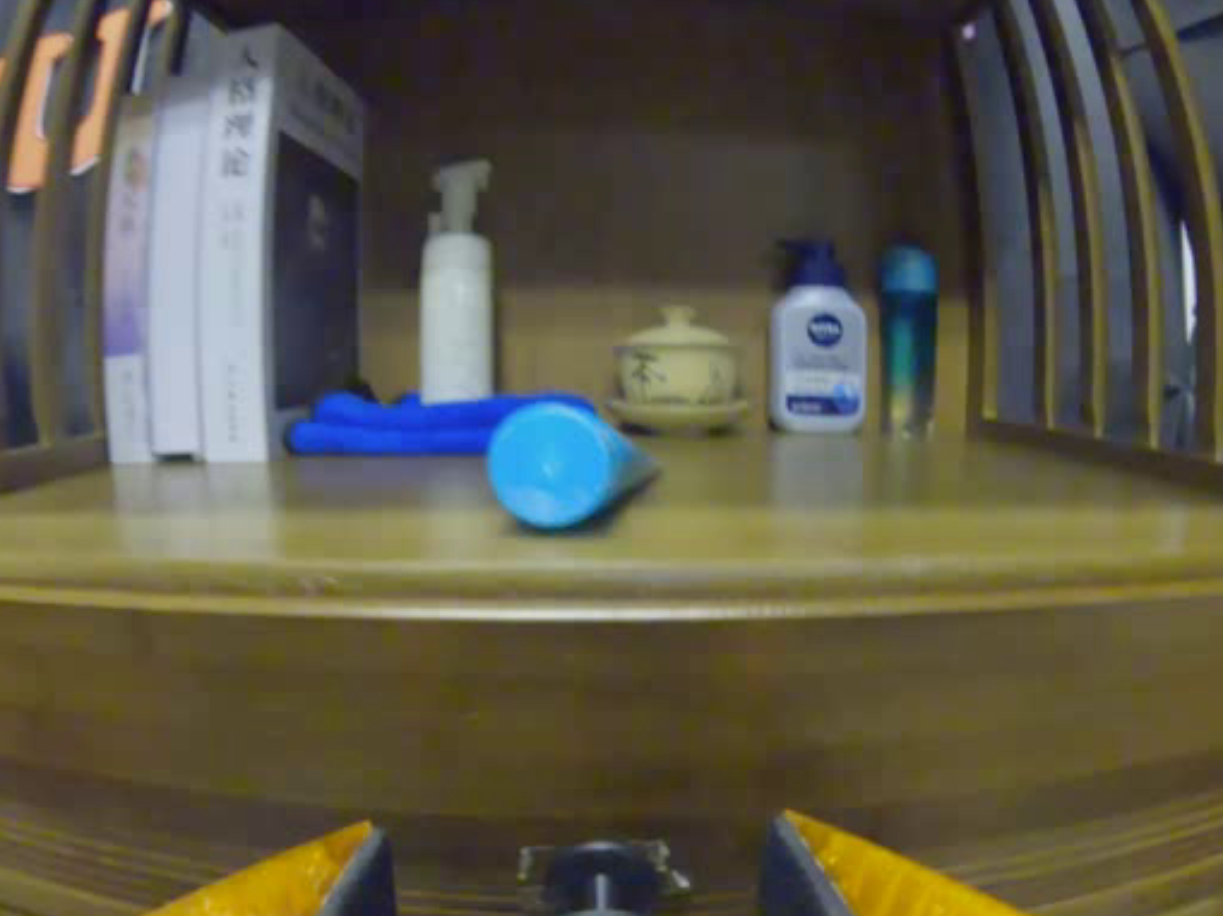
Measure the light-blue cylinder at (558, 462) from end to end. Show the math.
Physical span ≈ 3.4 cm
Endpoints: (502, 505), (608, 425)
Apparent span = √((608 - 502)² + (505 - 425)²) = 133 px
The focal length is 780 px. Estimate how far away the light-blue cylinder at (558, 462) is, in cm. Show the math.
Depth = focal length · physical span / apparent span = 780 · 3.4 / 133 = 19.9 cm
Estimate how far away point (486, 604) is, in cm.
15.7
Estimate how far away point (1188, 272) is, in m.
0.26
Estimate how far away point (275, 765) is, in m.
0.16
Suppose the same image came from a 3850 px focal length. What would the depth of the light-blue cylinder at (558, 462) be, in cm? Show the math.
Depth = focal length · physical span / apparent span = 3850 · 3.4 / 133 = 98.4 cm
